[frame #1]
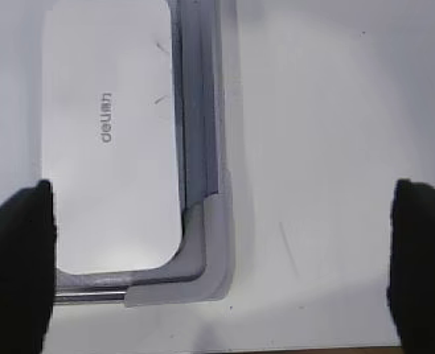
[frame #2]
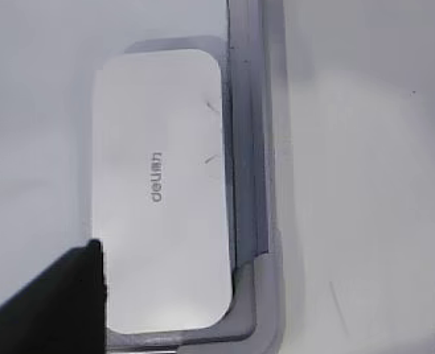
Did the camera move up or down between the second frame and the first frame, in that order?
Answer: down
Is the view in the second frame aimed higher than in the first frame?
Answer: yes
